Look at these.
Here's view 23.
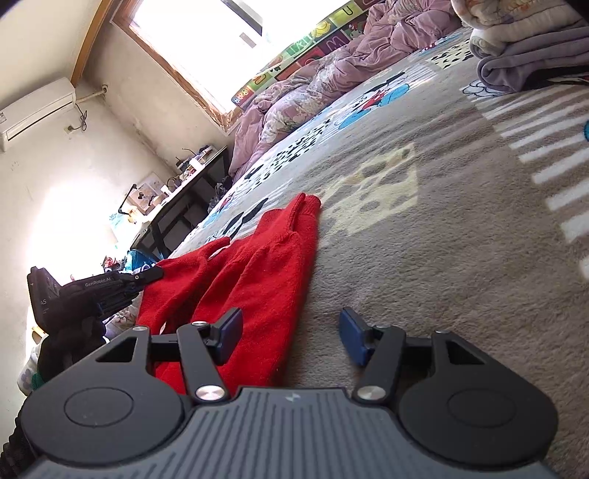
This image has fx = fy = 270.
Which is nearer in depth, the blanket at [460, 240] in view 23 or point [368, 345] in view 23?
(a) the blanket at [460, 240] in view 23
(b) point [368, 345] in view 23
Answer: b
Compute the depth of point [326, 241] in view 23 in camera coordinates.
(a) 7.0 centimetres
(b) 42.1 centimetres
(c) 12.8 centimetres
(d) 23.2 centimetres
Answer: d
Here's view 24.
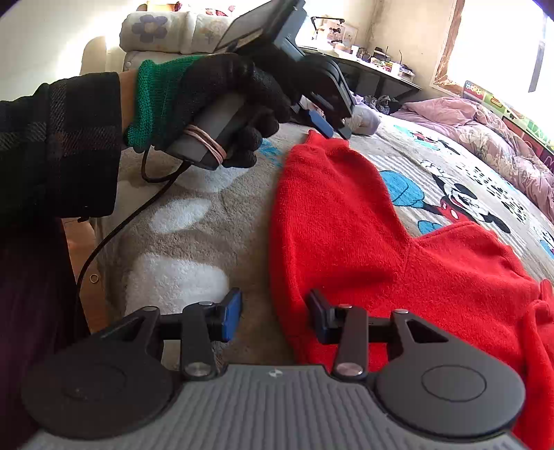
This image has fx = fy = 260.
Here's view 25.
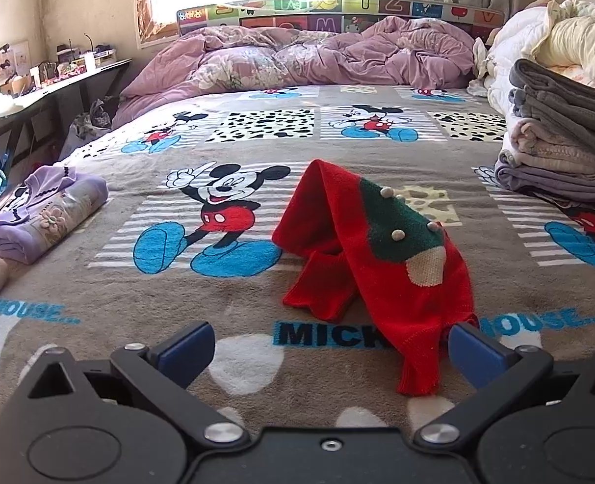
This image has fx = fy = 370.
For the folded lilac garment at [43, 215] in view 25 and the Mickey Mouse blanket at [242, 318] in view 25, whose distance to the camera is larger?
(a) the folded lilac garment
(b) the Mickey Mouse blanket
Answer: a
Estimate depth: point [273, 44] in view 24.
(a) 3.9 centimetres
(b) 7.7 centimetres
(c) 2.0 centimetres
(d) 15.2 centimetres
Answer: d
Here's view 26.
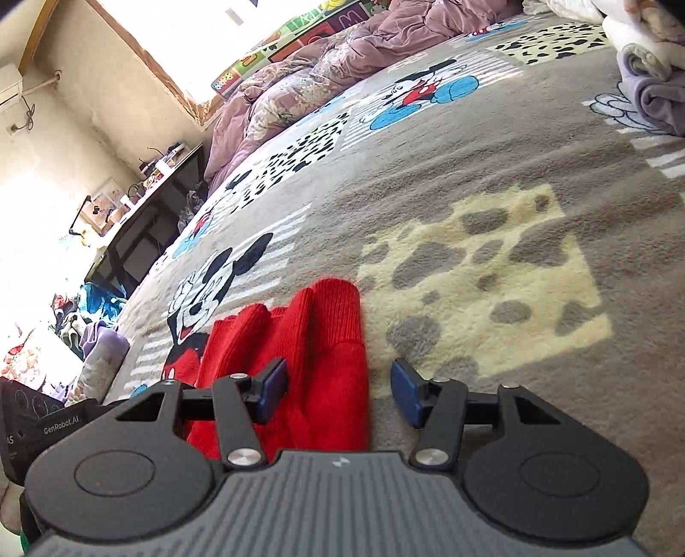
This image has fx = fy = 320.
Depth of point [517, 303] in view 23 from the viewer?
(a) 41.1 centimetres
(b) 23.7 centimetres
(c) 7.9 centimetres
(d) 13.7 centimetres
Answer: c
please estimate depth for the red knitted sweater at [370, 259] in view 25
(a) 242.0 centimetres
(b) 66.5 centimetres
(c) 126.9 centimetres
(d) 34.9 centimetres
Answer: d
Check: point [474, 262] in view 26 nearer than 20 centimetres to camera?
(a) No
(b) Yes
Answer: b
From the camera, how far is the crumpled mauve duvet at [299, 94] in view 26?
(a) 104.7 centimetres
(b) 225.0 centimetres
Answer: a
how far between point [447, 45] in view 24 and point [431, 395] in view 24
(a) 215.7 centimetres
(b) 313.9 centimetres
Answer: a
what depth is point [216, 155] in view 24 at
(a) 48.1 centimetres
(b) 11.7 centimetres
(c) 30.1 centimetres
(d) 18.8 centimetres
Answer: d
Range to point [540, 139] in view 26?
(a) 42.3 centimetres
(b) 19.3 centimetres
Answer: b
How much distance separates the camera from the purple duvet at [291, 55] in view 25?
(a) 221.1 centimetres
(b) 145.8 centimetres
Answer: b
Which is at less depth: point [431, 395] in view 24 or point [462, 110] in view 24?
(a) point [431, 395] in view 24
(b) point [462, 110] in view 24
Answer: a
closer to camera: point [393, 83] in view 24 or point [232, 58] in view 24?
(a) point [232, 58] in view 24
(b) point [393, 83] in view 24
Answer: a
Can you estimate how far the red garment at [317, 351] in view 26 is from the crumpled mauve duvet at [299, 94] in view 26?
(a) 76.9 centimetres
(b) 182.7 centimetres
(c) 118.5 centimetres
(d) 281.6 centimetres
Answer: c
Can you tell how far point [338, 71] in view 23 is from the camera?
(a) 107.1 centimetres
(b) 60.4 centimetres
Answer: a
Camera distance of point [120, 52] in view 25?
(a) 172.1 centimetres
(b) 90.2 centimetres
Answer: a
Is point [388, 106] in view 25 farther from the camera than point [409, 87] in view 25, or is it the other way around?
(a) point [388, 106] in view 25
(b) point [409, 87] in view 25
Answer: b
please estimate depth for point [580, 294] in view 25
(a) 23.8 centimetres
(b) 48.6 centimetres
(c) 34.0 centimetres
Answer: c
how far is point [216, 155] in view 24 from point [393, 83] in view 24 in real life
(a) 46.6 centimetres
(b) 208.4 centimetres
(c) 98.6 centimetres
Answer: b
